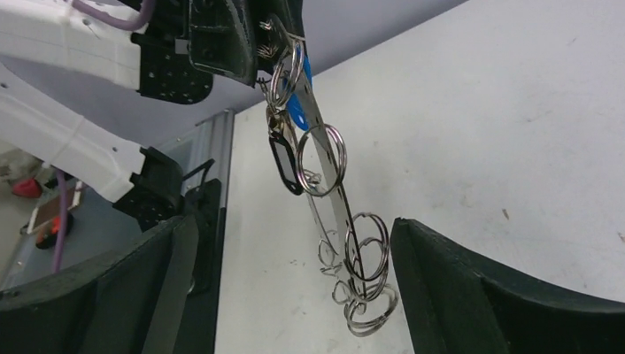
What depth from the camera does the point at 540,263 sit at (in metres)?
0.342

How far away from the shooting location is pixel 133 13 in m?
0.333

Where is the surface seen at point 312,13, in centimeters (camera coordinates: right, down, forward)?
(-0.1, -27.3, 64.1)

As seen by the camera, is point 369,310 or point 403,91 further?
point 403,91

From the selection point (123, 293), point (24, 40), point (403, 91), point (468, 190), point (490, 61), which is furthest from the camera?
point (403, 91)

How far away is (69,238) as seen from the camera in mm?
756

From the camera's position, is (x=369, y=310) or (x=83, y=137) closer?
(x=369, y=310)

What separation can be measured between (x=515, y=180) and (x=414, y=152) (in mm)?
122

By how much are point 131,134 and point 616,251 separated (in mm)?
795

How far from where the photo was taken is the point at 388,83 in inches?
23.31

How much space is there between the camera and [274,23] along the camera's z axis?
0.217m

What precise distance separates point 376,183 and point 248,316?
0.222 m

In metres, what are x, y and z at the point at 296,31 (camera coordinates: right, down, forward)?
(-0.009, -0.076, 0.200)

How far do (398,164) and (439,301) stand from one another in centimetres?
39.7

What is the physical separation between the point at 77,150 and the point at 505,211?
45.6 centimetres

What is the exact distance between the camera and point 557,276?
0.330m

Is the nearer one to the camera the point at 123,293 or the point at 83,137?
the point at 123,293

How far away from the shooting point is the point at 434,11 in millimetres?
655

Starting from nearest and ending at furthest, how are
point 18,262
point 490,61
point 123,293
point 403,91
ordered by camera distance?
point 123,293
point 490,61
point 403,91
point 18,262

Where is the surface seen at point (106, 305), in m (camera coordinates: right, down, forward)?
(-0.042, 0.026, 0.077)

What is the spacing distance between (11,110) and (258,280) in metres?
0.323

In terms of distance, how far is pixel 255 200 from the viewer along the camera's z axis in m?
0.568

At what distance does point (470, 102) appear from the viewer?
1.616 ft
